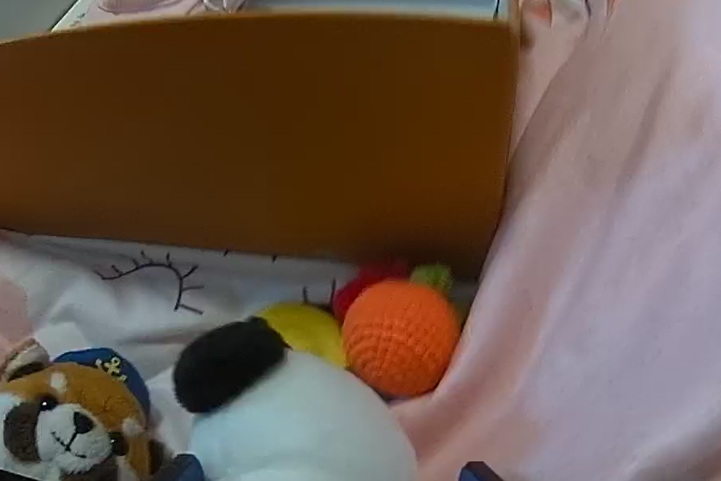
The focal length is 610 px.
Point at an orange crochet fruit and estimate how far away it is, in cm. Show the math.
Position in the image: (399, 330)
Opposite edges: (346, 316), (450, 358)
Apparent span = √((450 - 346)² + (358 - 316)²) = 112 px
Physical span ≈ 4.1 cm
Distance from the camera = focal length · physical span / apparent span = 610 · 4.1 / 112 = 22.3 cm
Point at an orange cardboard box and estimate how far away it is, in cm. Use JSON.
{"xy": [342, 120], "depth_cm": 18.6}
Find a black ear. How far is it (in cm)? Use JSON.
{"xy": [239, 341], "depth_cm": 15.5}
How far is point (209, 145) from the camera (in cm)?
20.9
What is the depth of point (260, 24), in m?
0.158
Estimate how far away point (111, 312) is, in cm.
26.7
